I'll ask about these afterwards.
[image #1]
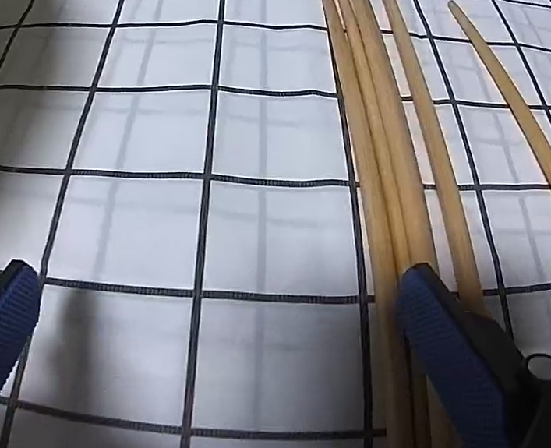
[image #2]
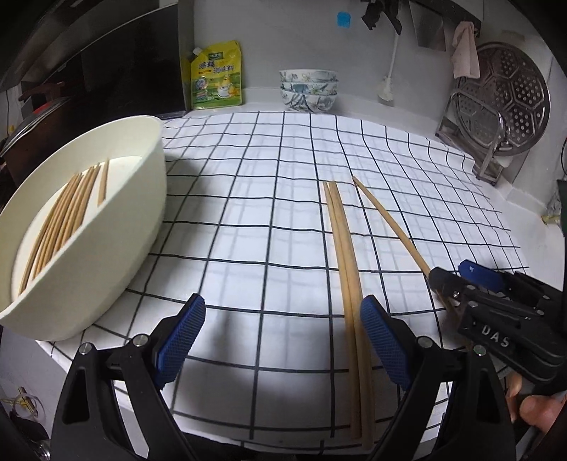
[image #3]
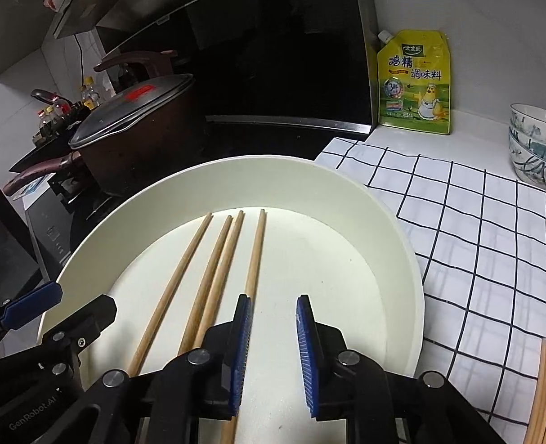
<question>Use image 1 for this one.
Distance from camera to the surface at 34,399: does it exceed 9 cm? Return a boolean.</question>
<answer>true</answer>
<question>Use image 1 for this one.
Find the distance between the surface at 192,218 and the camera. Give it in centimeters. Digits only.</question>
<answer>14.3</answer>
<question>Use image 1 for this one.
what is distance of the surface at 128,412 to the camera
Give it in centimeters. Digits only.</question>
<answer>11.4</answer>
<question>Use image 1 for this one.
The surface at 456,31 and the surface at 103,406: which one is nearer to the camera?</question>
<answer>surface at 103,406</answer>
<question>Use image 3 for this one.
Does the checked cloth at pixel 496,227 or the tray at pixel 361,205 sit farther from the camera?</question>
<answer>checked cloth</answer>
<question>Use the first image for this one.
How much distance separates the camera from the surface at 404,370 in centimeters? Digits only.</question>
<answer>12.6</answer>
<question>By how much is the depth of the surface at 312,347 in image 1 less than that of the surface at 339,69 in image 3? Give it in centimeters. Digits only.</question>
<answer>25.3</answer>
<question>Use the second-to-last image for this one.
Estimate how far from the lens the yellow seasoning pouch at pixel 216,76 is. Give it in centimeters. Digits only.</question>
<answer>38.8</answer>
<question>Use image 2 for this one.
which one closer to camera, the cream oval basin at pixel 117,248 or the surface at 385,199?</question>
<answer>cream oval basin at pixel 117,248</answer>
